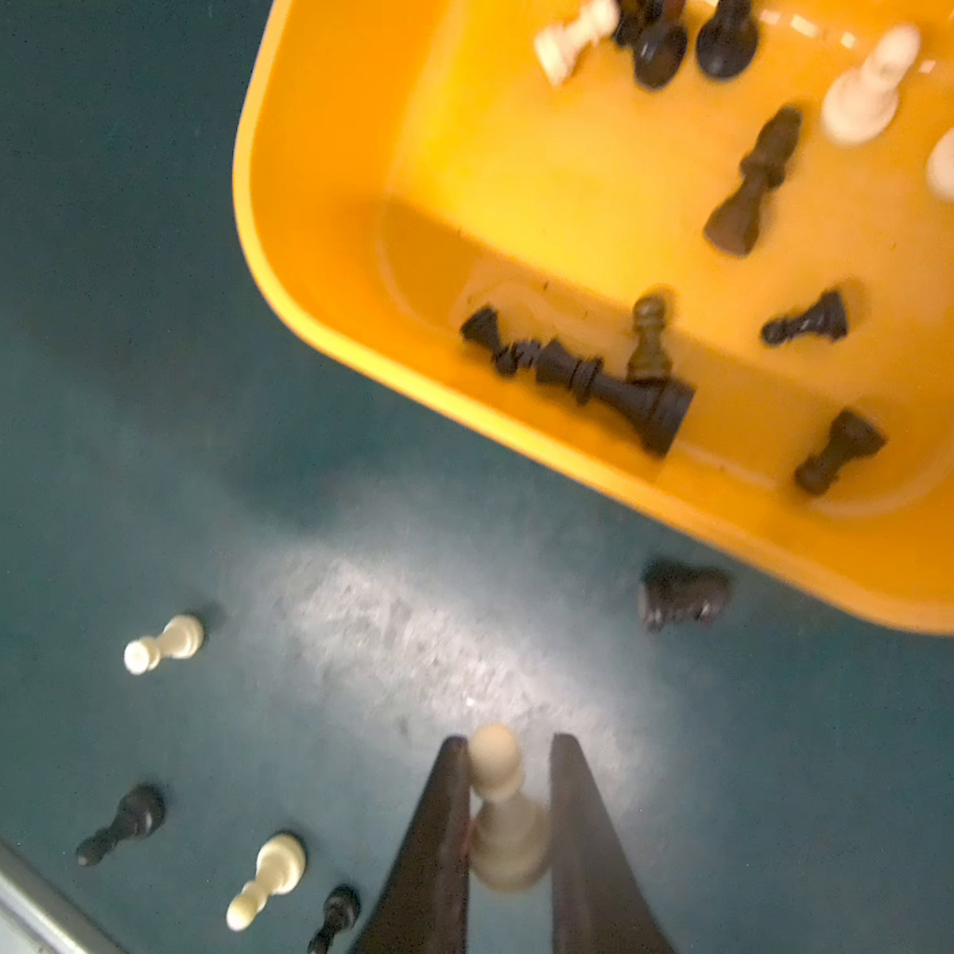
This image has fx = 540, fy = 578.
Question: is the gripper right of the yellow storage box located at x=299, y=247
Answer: Yes

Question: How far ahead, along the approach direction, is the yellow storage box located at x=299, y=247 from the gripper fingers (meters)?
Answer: Roughly 0.119 m

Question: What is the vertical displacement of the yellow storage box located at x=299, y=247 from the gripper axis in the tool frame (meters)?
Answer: 0.071 m up

